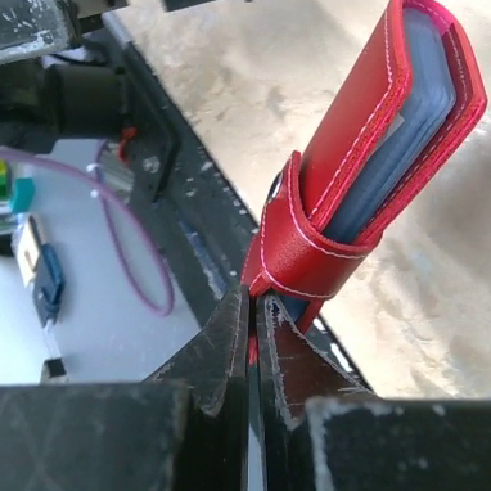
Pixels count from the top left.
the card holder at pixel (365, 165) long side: 3 inches
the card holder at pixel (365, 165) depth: 4 inches
